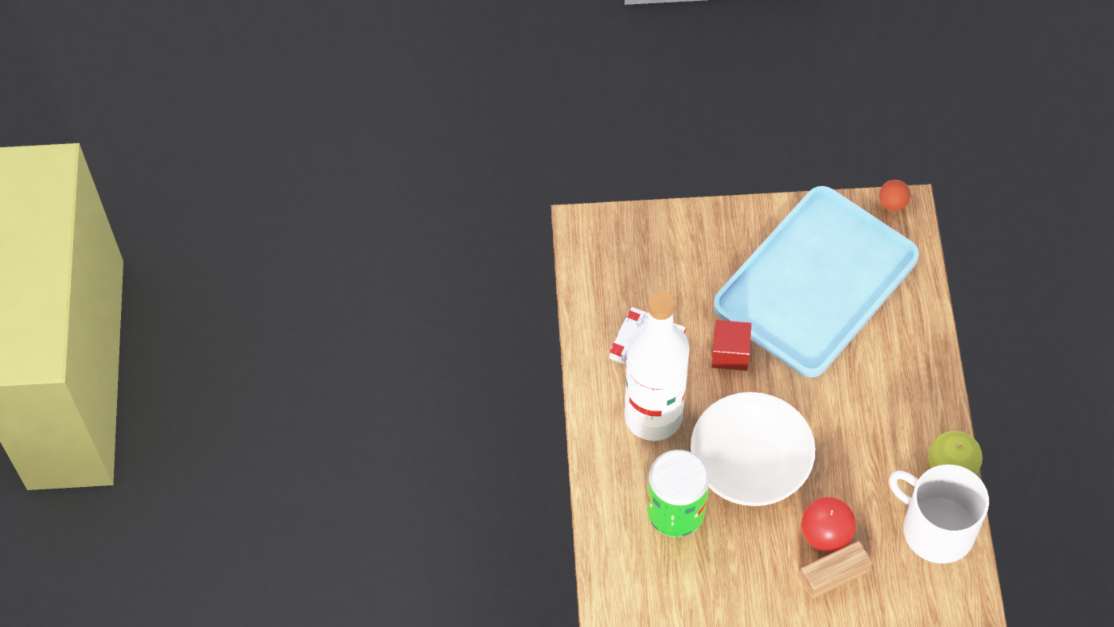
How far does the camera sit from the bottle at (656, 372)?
2.58 m.
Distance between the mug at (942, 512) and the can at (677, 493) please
0.36 m.
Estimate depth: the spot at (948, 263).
3.95 m.
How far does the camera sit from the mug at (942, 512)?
2.69 m.
